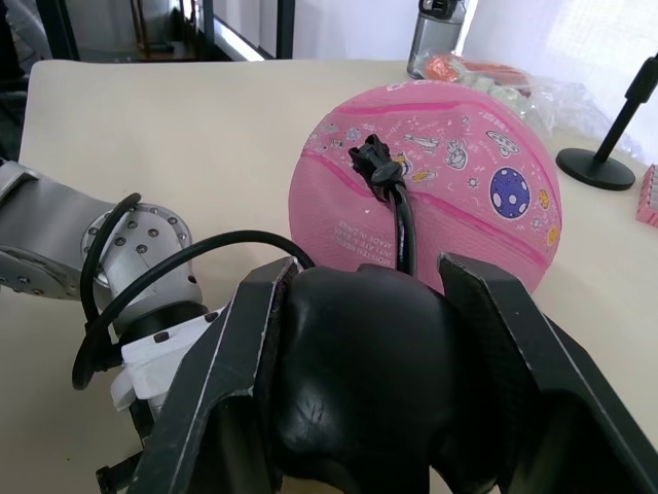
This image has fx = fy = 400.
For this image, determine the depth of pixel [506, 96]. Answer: 0.615m.
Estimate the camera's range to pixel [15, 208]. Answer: 0.206m.
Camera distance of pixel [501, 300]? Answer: 0.068m.
